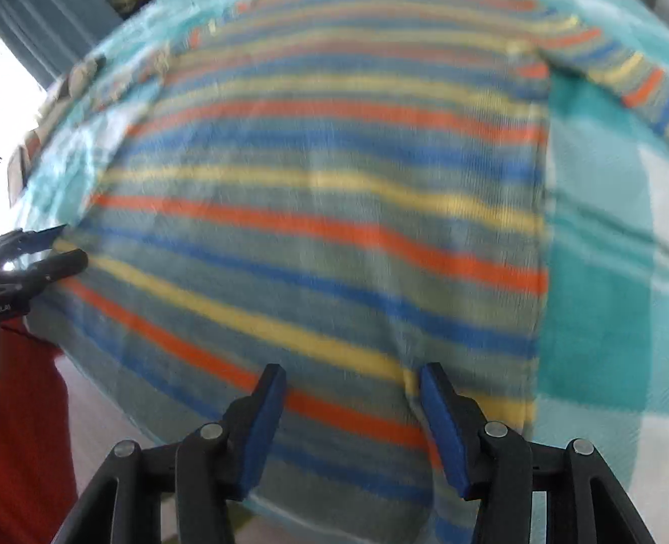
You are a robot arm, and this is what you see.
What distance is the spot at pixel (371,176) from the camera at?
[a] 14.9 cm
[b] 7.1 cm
a
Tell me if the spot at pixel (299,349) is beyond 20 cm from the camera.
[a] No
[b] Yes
a
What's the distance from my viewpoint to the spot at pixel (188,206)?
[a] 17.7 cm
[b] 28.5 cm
a
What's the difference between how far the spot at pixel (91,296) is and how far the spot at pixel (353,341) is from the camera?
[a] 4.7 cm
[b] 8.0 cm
a
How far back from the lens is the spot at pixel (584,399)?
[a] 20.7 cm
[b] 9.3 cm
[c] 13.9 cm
b
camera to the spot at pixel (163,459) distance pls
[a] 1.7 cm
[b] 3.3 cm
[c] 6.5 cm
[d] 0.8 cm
c
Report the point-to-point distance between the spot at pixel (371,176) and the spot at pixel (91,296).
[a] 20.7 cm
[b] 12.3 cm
a
